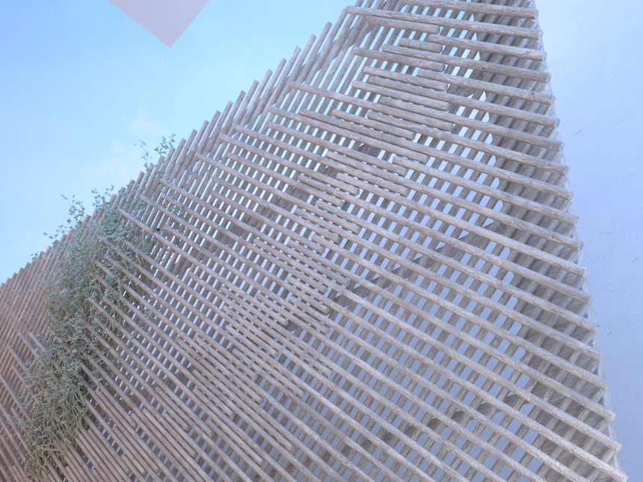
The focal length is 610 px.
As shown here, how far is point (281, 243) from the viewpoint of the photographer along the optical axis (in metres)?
3.60

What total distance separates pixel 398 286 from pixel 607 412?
245cm

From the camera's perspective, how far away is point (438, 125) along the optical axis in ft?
10.3

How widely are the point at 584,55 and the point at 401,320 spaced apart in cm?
223

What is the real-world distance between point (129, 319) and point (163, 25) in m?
1.59

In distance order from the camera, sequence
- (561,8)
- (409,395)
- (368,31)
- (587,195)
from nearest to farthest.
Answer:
(409,395), (587,195), (368,31), (561,8)

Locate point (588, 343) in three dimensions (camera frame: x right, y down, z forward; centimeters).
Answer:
(98, 35, 226)

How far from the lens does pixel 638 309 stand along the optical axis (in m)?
3.15

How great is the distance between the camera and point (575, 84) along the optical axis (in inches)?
161

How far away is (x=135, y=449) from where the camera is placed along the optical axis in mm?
3563

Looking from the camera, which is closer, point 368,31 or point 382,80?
point 382,80

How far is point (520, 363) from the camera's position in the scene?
2293 millimetres

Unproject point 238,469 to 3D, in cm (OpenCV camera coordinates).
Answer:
(-43, 109, 293)

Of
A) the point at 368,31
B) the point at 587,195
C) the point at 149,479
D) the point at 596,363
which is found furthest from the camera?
the point at 368,31

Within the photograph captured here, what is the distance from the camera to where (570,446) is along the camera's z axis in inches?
79.1

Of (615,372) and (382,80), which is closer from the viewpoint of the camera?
(615,372)

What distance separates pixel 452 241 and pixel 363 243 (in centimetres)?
48

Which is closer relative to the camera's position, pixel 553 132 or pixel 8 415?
pixel 553 132

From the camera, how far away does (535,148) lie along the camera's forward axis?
2860 mm

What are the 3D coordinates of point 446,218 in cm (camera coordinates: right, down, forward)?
(53, -9, 286)

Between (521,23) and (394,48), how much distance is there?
626 mm

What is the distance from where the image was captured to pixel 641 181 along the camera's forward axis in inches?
137

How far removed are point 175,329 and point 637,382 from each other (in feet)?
8.41
